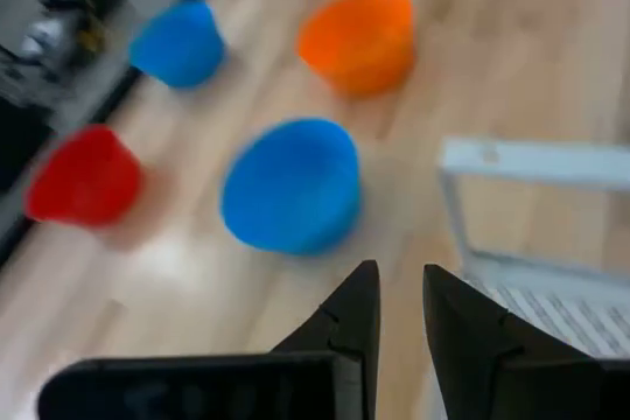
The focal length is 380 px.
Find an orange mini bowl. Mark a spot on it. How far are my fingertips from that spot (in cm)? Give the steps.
Where the fingertips would meet: at (404, 280), depth ≈ 11.0 cm
Orange mini bowl: at (364, 64), depth ≈ 34.2 cm
Forward = object depth − fingertip depth = 34.2 − 11.0 = 23.2 cm
Right of the fingertips ≈ -1.5 cm
Down from the fingertips ≈ -15.5 cm
Straight-line distance = √(forward² + right² + down²) = √(23.2² + (-1.5)² + (-15.5)²) = 27.9 cm
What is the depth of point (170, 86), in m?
0.484
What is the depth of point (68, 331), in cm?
34.8
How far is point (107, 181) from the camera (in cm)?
38.4
